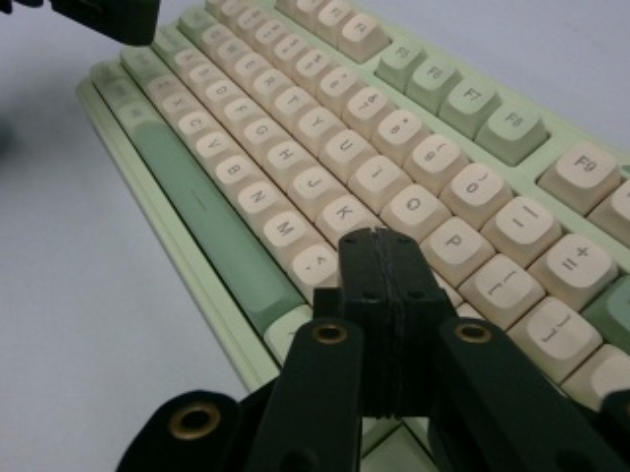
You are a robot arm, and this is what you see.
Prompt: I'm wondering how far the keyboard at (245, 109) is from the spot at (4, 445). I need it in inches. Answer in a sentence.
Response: Measured in 3D, the distance from the spot at (4, 445) to the keyboard at (245, 109) is 6 inches.

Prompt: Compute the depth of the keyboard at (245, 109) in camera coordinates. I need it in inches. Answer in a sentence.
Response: The depth of the keyboard at (245, 109) is 7 inches.

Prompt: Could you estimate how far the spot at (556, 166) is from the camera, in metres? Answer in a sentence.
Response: The spot at (556, 166) appears at a camera distance of 0.13 metres.

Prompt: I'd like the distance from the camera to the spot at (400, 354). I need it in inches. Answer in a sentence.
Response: From where the picture was taken, the spot at (400, 354) is about 3 inches away.

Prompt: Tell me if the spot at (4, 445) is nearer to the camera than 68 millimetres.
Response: No.

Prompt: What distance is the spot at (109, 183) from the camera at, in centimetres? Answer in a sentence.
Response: Seen from the camera, the spot at (109, 183) lies at a depth of 23 centimetres.

